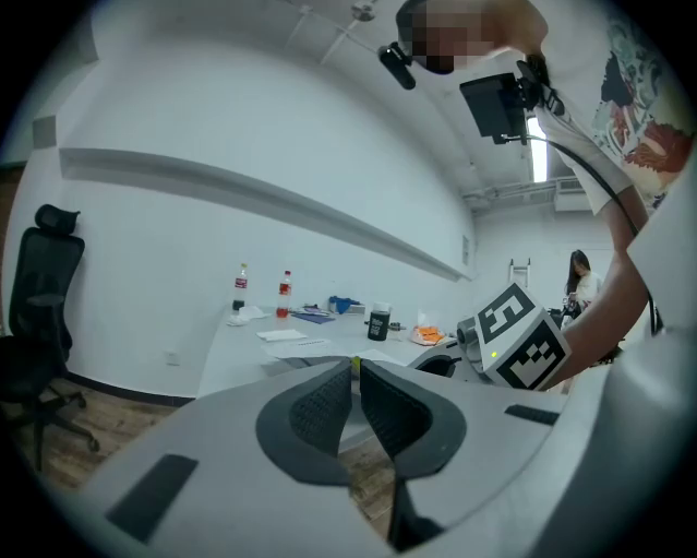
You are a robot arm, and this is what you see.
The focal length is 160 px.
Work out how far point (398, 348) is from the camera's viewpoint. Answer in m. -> 0.6
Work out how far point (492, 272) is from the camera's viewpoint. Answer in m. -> 2.7
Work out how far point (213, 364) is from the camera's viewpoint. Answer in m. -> 0.3
